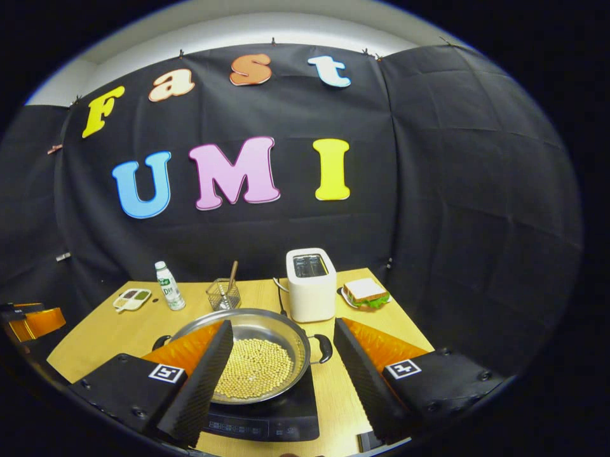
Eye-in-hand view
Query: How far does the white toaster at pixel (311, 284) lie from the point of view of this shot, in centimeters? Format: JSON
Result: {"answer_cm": 49.1}
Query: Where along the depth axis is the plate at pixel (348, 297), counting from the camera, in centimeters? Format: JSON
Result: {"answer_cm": 61.0}
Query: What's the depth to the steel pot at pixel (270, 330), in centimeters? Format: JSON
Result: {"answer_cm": 42.5}
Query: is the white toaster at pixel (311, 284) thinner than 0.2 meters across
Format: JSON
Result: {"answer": true}
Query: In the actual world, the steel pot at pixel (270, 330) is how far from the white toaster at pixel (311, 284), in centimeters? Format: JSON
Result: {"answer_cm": 16.2}
